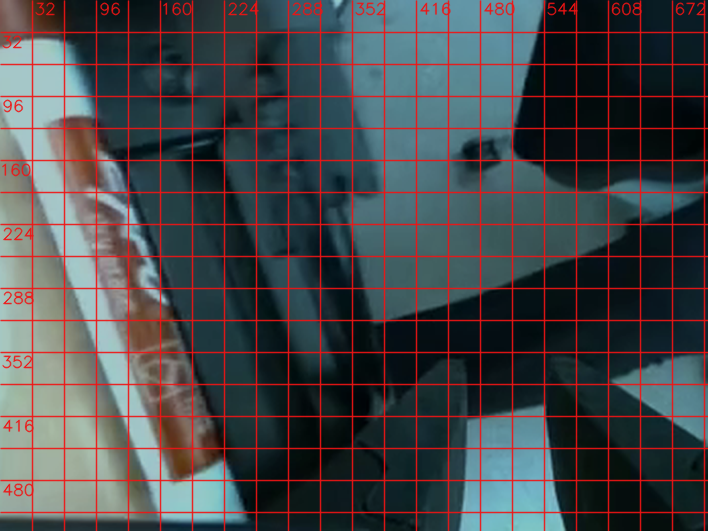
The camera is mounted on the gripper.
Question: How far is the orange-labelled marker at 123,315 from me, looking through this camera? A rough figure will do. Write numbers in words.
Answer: nine centimetres

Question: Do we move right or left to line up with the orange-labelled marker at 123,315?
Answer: left

